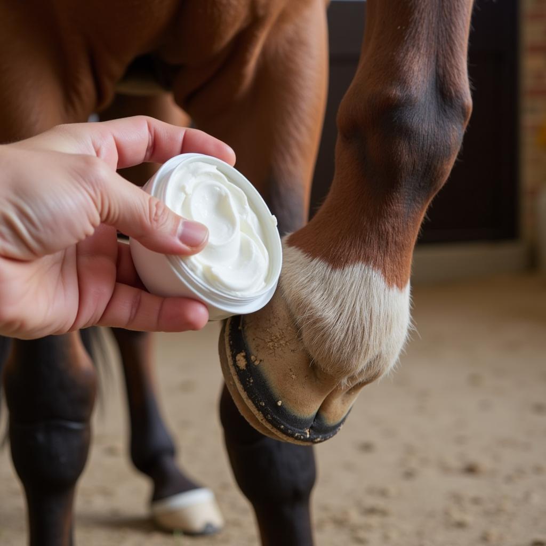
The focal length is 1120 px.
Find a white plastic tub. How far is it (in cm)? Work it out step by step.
Location: (175, 266)
Edge pixels: (177, 157), (226, 317)
Span in the image = √((226 - 177)² + (317 - 157)²) = 167 px
True span ≈ 8.2 cm
Distance = focal length × true span / span in the image = 1120 × 8.2 / 167 = 55.0 cm
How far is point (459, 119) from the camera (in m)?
0.57
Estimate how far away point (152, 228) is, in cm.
51.9
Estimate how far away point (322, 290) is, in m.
0.57
